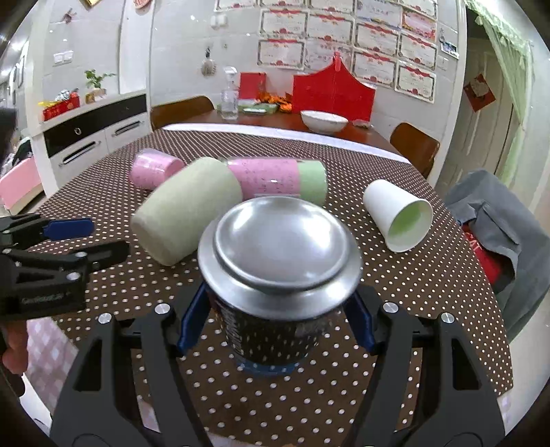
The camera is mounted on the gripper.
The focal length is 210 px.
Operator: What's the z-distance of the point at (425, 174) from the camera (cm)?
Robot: 67.4 cm
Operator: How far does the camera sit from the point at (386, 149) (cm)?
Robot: 60.9 cm
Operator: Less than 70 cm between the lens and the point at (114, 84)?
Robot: no
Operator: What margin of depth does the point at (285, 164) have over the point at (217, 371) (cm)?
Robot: 13.5 cm
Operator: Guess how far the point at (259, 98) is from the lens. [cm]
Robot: 104.0 cm
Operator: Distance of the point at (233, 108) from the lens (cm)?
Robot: 75.0 cm
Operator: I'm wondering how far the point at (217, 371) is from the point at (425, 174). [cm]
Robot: 87.6 cm
